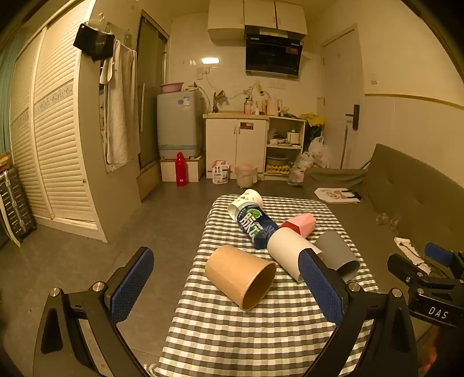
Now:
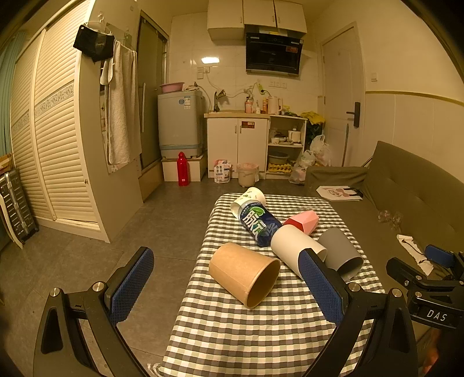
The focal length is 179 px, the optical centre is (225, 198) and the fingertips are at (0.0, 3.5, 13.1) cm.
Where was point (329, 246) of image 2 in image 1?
[326, 249]
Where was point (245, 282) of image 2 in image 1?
[241, 285]
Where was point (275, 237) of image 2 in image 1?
[271, 240]
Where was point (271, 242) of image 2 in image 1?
[268, 244]
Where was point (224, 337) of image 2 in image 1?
[220, 339]
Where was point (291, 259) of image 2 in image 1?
[287, 261]
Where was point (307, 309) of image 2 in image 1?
[302, 312]
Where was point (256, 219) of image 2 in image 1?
[253, 221]
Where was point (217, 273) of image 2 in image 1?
[213, 275]
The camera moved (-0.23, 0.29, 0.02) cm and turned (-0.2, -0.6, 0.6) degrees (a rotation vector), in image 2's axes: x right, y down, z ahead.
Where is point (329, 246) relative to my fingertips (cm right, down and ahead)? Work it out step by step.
Match in image 1: (326, 249)
Lens distortion: too large to triangulate
Depth by eye ≈ 29.2 cm
Right of the camera ≈ 20.0 cm
Down from the camera ≈ 9.2 cm
Offset = (right, down, depth) − fingertips = (20.0, 9.2, 29.2) − (0.0, 3.5, 13.1) = (20.0, 5.7, 16.1) cm
Is that point where the fingertips would close? no
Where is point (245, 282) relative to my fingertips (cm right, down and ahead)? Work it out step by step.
Match in image 1: (241, 285)
Lens distortion: small
With the camera's turn undone = (241, 285) rotated by (0.2, 0.6, -0.6) degrees = (244, 284)
Parallax in y = 284 − 282 = 2 px, too small to triangulate
Depth by eye ≈ 21.7 cm
Right of the camera ≈ 2.6 cm
Down from the camera ≈ 11.2 cm
Offset = (right, down, depth) − fingertips = (2.6, 11.2, 21.7) − (0.0, 3.5, 13.1) = (2.6, 7.7, 8.6) cm
Is that point where the fingertips would close? no
